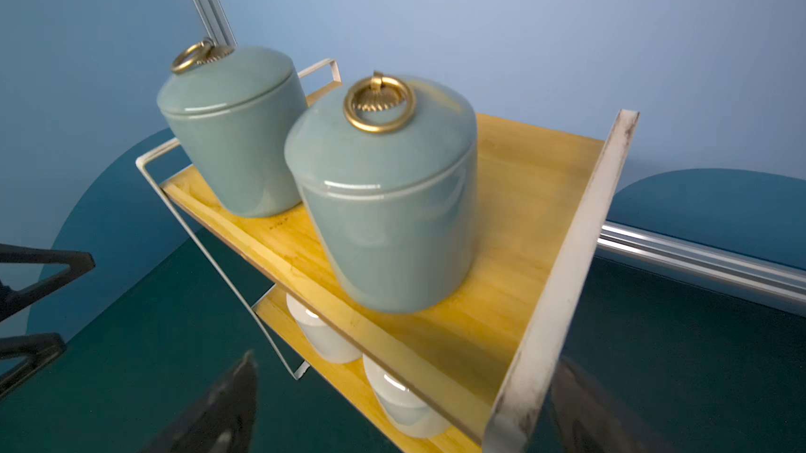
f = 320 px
1. To pick up the grey-blue tea canister near <381, 146>, how wide is it across, in centimeters? Reply in plain English.
It measures about 6.4 centimetres.
2. Say the depth of the white canister near <325, 339>. Report lengths in centimeters. Reply in plain English.
Looks like 28.4 centimetres.
3. how long the grey-blue tea canister near <381, 146> is, in centimeters? Reply in plain English.
Looks like 9.1 centimetres.
